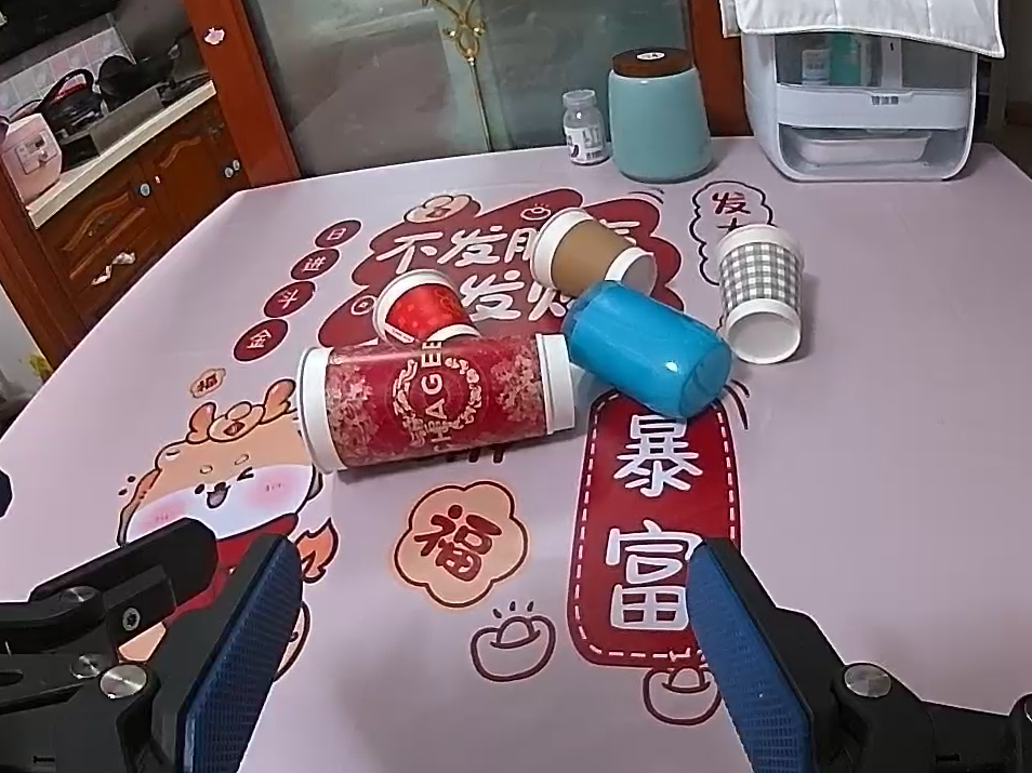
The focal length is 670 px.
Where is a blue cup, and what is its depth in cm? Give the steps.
Position in the image: (629, 340)
Edge pixels: (571, 308), (720, 391)
Apparent size = √((720 - 571)² + (391 - 308)²) = 171 px
Physical size ≈ 11.7 cm
Distance from the camera = focal length × physical size / apparent size = 670 × 11.7 / 171 = 45.8 cm
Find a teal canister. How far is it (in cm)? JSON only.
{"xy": [659, 130], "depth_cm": 67.1}
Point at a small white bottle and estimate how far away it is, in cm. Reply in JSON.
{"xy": [586, 135], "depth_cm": 76.3}
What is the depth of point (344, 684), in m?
0.336
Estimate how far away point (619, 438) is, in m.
0.437
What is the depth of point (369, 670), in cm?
34.1
